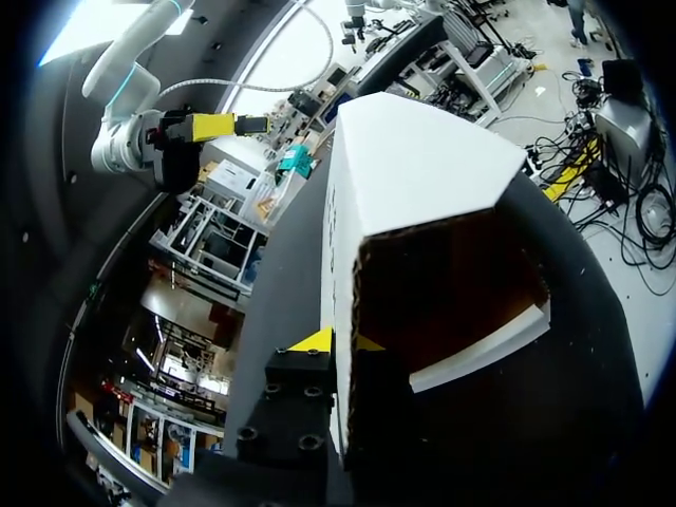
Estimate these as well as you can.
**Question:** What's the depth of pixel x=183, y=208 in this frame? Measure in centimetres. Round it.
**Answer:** 304 cm

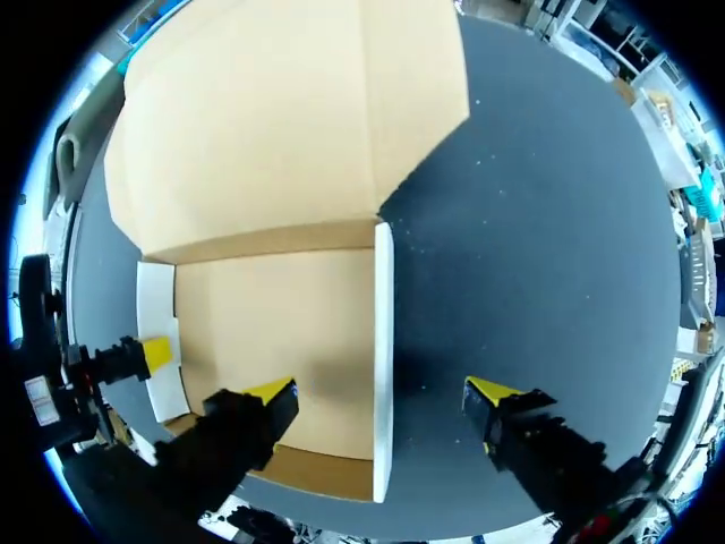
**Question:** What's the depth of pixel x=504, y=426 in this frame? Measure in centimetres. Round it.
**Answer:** 6 cm

